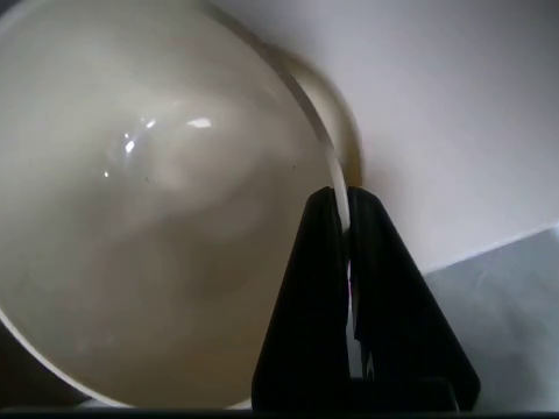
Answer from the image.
1. From this vantage point, how far off is the surface at (451,235) in m?
0.185
2. Please compute the straight-line distance between the surface at (451,235) and the surface at (535,191). Measure in m.
0.045
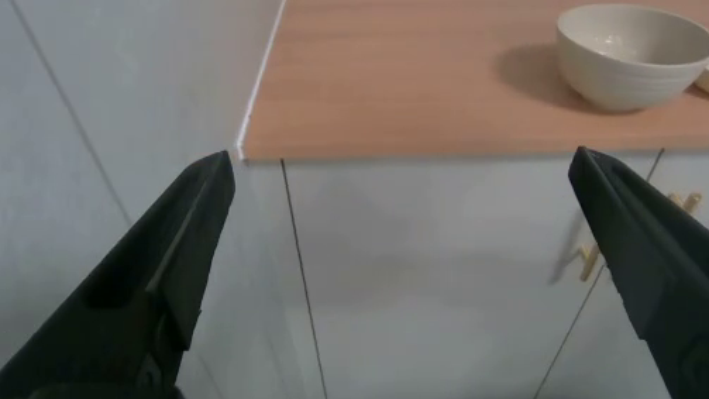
3. From this vantage point, how far off is the surface at (353,100) in m?
0.477
4. Please compute the straight-line distance between the surface at (553,179) and the surface at (488,147). Measure in m.
0.089
